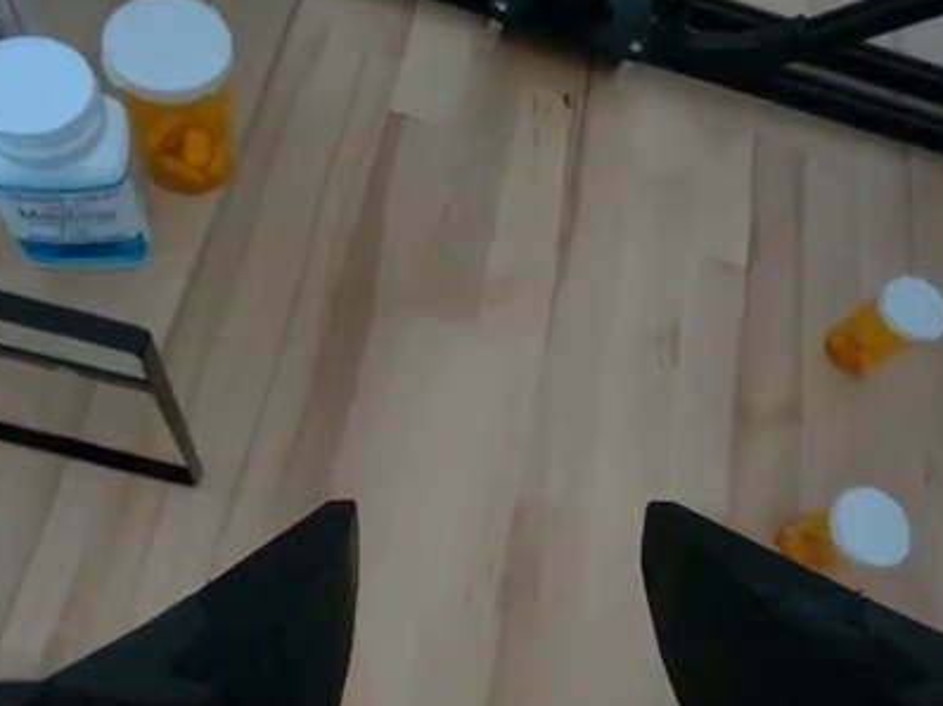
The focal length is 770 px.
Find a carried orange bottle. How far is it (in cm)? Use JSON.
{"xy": [167, 36], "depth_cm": 27.5}
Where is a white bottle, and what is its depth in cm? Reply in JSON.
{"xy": [50, 152], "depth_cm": 24.1}
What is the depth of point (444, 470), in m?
0.464
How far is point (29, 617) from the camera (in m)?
0.395
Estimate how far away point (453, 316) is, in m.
0.501
